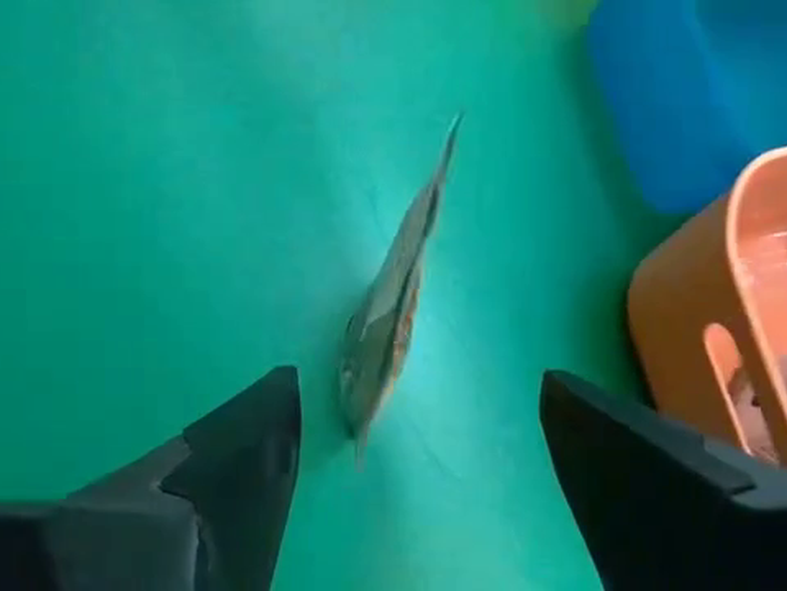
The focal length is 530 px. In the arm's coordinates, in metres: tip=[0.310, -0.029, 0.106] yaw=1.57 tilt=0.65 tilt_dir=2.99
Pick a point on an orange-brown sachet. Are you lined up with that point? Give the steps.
Orange-brown sachet: pixel (392, 311)
Where the gripper would land, going straight down: (371, 421)
Gap right in the picture: about -0.004 m
Gap up in the picture: about 0.021 m
Picture right, in the arm's axes = (cos(yaw), sin(yaw)) = (cos(1.57), sin(1.57)) = (0.001, 1.000)
Picture up, in the arm's axes = (-sin(yaw), cos(yaw)) = (-1.000, 0.001)
Move = gap right * picture right + gap up * picture up = -0.004 * (0.001, 1.000) + 0.021 * (-1.000, 0.001) = (-0.021, -0.004) m
New position = tip + move = (0.310, -0.029) + (-0.021, -0.004) = (0.289, -0.033) m
Length of the move = sqrt((-0.021)^2 + (-0.004)^2) = 0.021 m
Lined up (within 0.02 m)? 0.021 >= 0.02, so no
